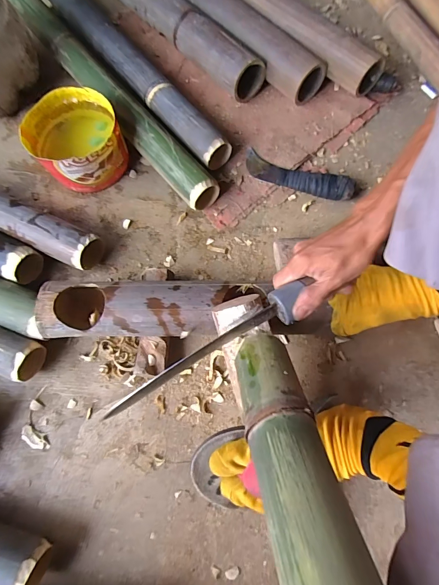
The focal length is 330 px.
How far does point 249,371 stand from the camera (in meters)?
0.35

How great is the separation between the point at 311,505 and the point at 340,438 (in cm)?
15.8

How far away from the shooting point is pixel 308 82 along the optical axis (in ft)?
1.93

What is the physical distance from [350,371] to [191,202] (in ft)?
1.23

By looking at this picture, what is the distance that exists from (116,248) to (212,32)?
0.45m

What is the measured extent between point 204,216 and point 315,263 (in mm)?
309

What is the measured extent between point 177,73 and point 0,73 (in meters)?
0.32

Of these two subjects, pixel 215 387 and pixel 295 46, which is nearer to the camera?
pixel 215 387

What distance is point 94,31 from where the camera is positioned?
2.095ft

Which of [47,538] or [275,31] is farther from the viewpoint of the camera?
[275,31]

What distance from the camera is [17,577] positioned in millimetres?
413

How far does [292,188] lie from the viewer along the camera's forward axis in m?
0.59

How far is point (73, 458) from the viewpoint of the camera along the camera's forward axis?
0.50m

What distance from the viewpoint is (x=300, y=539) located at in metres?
0.22

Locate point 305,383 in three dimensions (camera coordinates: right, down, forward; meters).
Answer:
(0.133, 0.140, 0.521)

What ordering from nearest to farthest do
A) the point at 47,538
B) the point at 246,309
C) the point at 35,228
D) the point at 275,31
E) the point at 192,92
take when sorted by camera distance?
the point at 246,309 → the point at 47,538 → the point at 35,228 → the point at 275,31 → the point at 192,92

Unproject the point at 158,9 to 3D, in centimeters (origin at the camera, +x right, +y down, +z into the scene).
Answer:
(-12.1, -56.9, 63.7)

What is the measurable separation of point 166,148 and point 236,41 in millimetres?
257

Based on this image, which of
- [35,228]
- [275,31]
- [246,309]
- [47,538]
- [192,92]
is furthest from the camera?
[192,92]

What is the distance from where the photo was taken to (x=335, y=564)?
0.21 metres

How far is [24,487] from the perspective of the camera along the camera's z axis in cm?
49.6

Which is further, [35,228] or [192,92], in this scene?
[192,92]

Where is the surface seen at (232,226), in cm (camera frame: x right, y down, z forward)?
(2.5, -12.0, 59.2)
